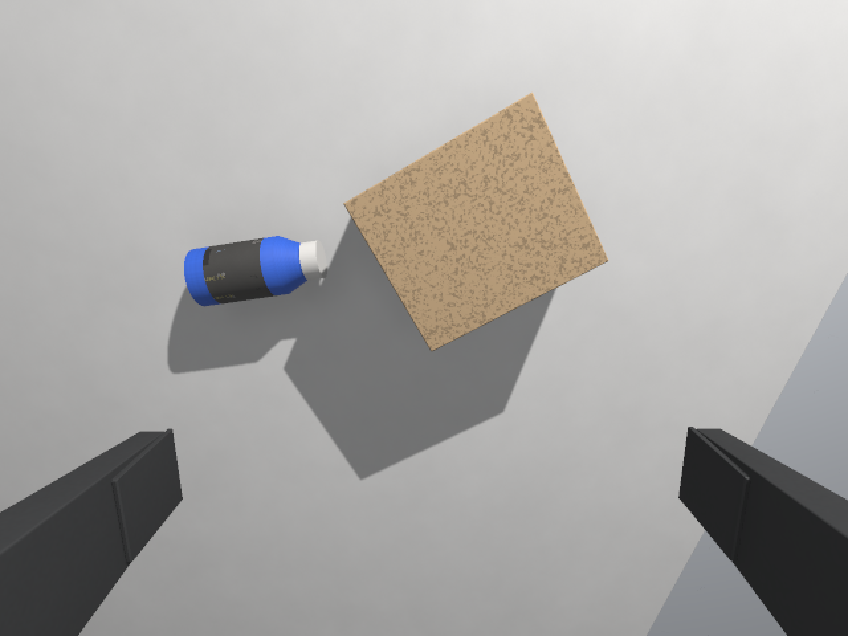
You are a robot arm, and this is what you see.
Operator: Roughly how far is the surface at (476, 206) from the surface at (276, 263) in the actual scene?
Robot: ~6.2 in
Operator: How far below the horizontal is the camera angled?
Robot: ~72 degrees
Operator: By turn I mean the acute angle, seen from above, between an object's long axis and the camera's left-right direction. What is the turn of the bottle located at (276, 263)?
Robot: ~9 degrees
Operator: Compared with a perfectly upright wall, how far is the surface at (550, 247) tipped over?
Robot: ~90 degrees
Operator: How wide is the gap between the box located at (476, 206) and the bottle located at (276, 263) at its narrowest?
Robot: ~1.7 in
